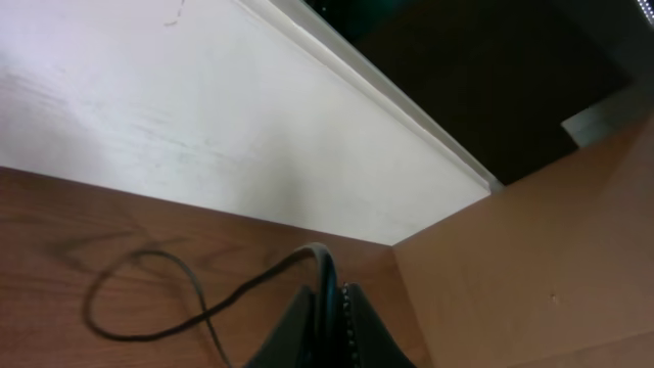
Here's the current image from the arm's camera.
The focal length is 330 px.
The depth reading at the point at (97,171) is 17.9 inches.
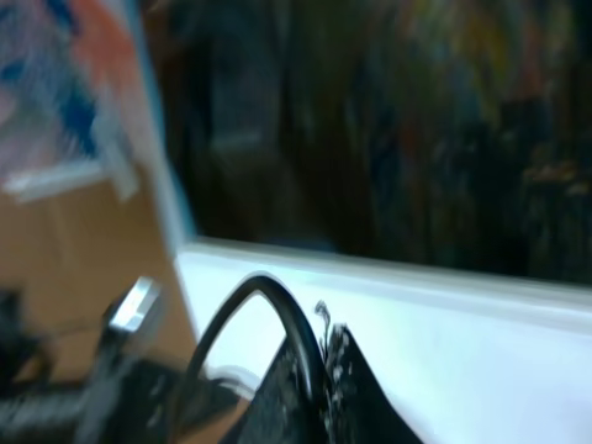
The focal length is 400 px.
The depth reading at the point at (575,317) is 16.4 inches.
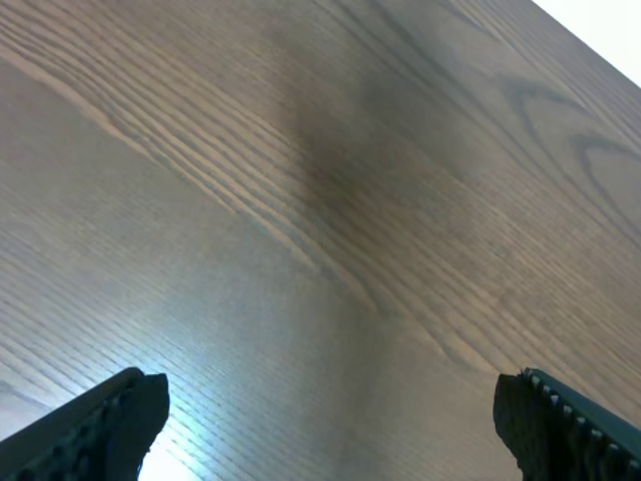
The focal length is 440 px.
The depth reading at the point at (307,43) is 15.1 inches.
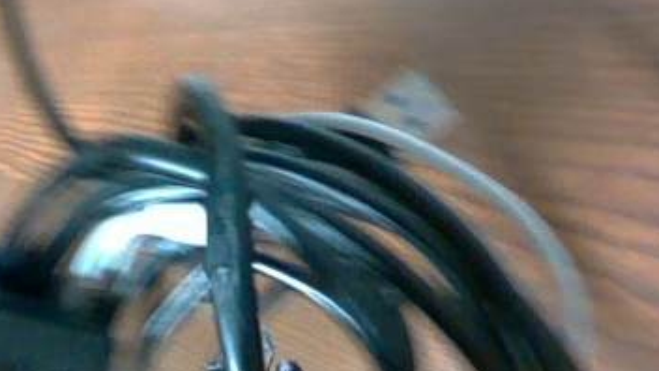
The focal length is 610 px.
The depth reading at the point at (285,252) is 4.5 inches.
